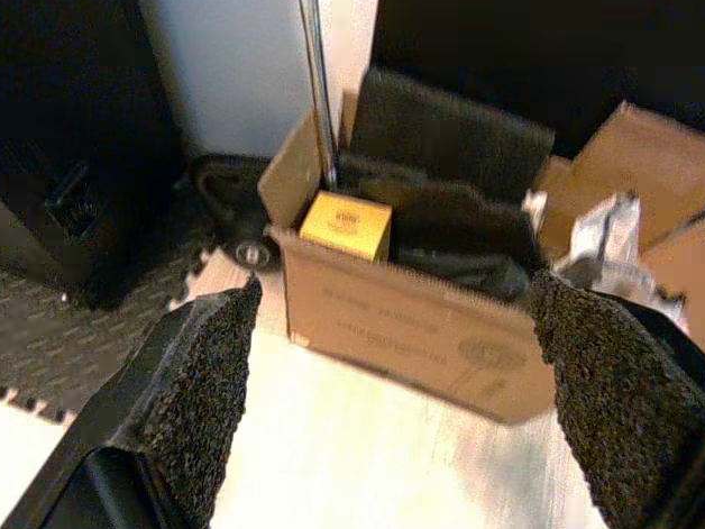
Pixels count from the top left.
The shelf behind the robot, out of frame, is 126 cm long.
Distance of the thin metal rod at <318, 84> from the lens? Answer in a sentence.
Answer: Relative to the camera, the thin metal rod at <318, 84> sits at a depth of 55.7 centimeters.
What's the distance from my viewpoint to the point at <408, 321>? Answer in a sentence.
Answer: The point at <408, 321> sits 61.2 centimeters from the camera.
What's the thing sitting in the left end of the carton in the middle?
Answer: It's a small yellow box with dark printing on top.
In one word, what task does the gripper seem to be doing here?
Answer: Packing or unpacking isn't clear, so: unclear.
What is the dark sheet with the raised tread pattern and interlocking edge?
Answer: It looks like an interlocking floor mat.
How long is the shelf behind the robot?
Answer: 126 cm
